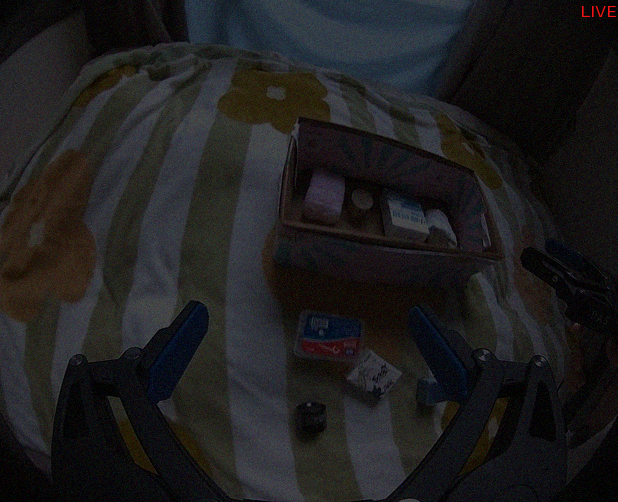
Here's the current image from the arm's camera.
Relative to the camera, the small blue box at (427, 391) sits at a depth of 240 mm.
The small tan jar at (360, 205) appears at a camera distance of 342 mm.
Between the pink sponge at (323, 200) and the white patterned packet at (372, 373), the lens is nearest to the white patterned packet.
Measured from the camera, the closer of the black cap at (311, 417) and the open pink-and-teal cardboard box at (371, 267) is the black cap.
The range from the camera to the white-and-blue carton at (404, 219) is 328 mm.
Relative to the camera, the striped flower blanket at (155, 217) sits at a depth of 290 mm.
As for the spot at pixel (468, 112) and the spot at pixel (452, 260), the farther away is the spot at pixel (468, 112).
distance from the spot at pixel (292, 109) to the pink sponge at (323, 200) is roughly 261 mm
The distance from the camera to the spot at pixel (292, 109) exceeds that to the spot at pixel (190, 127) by 104 mm.
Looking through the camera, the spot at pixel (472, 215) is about 336 mm away.
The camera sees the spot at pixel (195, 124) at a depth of 358 mm.
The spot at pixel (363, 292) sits 308 mm from the camera.
